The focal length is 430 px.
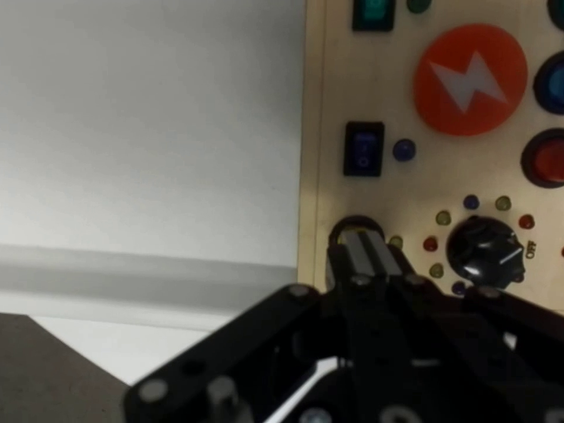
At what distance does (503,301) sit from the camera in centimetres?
11.9

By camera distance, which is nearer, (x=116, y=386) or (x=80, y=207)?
(x=80, y=207)

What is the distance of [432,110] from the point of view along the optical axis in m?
0.163

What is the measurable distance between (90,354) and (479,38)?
0.243 m

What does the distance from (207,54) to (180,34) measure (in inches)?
0.56

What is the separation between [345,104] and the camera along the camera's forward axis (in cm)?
16.7

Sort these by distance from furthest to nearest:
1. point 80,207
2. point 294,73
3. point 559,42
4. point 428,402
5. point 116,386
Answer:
point 116,386 → point 80,207 → point 294,73 → point 559,42 → point 428,402

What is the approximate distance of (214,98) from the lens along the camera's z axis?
19.5 centimetres

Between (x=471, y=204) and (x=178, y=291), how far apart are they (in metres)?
0.138

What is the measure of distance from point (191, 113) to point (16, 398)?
1217mm

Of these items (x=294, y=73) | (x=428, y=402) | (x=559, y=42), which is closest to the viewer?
(x=428, y=402)

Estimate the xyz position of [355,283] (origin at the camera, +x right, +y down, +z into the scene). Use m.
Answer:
(0.022, 0.021, 0.127)

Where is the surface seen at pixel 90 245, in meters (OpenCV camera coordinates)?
(-0.099, 0.018, 0.222)

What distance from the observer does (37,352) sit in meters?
1.056

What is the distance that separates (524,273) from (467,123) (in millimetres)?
67

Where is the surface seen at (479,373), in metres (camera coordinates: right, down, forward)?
(0.040, 0.033, 0.087)

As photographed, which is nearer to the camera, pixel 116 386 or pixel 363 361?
pixel 363 361

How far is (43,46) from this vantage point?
19.5 centimetres

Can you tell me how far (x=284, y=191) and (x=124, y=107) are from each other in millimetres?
84

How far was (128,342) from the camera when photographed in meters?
0.237

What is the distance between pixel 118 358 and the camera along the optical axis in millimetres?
240

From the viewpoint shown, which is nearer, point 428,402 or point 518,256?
point 428,402

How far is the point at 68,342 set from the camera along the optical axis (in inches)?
9.44
